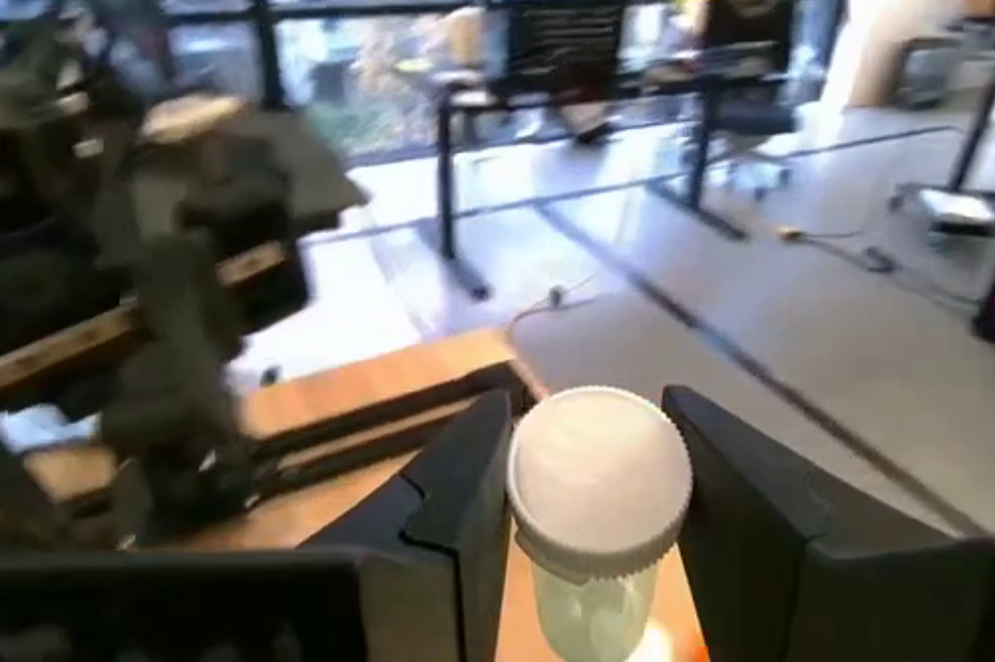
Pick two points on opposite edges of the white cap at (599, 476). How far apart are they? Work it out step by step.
Actual size ~ 2.7 cm
Endpoints: (599, 388), (599, 577)
Size in the image = 577 - 388 = 189 px
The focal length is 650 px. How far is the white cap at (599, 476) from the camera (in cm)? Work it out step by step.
Distance from the camera = focal length * actual size / size in the image = 650 * 2.7 / 189 = 9.3 cm
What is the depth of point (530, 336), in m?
2.385
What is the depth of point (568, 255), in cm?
294.2
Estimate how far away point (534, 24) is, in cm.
214.8
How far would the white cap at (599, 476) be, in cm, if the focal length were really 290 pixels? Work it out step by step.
Distance from the camera = focal length * actual size / size in the image = 290 * 2.7 / 189 = 4.1 cm
